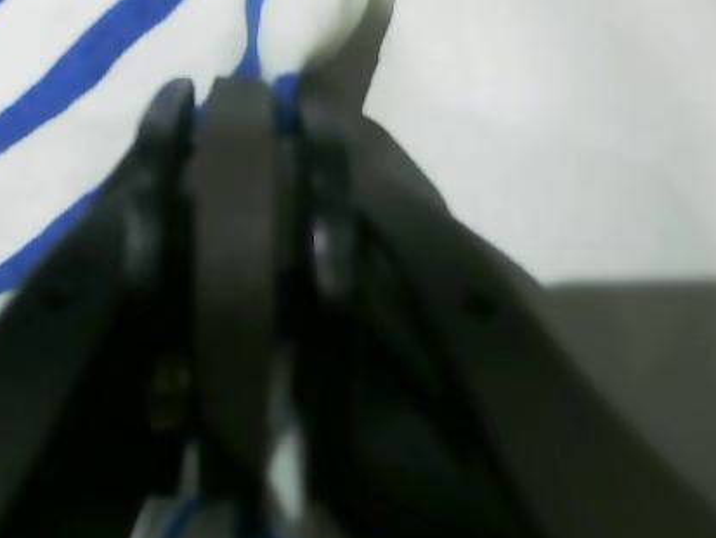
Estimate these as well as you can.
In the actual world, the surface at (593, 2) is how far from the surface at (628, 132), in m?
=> 0.016 m
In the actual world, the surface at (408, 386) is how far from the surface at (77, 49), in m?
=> 0.080 m
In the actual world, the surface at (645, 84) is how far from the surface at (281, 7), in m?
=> 0.045 m
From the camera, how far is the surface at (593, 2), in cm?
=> 11.8 cm
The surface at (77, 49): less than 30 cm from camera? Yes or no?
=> yes
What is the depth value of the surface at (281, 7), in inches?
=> 4.6 in
